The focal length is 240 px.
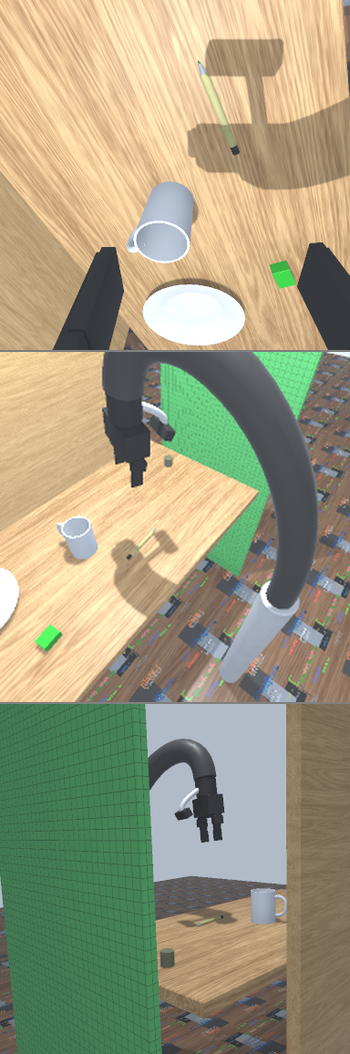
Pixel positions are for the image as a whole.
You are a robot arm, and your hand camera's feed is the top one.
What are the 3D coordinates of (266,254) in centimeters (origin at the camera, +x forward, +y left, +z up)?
(40.6, -16.2, -14.0)

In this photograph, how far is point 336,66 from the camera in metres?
0.258

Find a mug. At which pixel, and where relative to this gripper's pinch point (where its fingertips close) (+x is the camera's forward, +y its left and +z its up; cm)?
(164, 237), offset (25.4, 3.0, -5.4)

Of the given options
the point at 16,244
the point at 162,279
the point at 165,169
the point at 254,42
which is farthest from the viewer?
the point at 16,244

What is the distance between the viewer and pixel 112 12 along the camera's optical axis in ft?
0.867

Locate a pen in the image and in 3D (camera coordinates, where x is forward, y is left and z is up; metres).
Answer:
[218,109], at (0.288, -0.054, 0.081)

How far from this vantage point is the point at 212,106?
29.0 cm

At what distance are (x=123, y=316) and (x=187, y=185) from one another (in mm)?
382

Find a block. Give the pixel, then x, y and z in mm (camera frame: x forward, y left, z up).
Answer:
[282,274], at (397, -187, -172)

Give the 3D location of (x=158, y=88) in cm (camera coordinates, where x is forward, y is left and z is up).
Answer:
(29.6, 2.0, 10.7)

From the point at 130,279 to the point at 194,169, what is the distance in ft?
0.921

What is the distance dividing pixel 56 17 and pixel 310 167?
364 millimetres

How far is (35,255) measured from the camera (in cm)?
58.2

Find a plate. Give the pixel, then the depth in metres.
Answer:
[193, 314], 0.507 metres

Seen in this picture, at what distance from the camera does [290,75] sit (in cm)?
26.9

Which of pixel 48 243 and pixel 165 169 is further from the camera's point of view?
pixel 48 243

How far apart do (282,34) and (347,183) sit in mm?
223

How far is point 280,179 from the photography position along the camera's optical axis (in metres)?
0.334

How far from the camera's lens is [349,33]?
2.588 ft

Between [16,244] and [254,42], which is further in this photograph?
[16,244]

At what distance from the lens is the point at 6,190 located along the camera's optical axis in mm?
564
